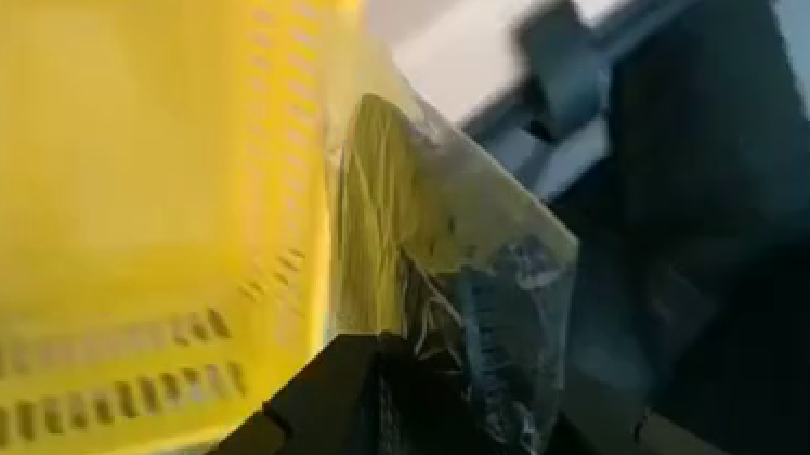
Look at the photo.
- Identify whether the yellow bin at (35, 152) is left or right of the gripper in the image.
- Left!
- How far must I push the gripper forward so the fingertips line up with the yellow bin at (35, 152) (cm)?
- 11.5 centimetres in the pointing direction.
